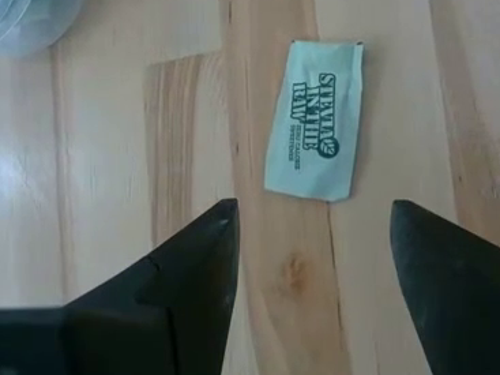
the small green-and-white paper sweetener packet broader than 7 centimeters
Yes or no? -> no
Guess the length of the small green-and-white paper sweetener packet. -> about 6.1 centimeters
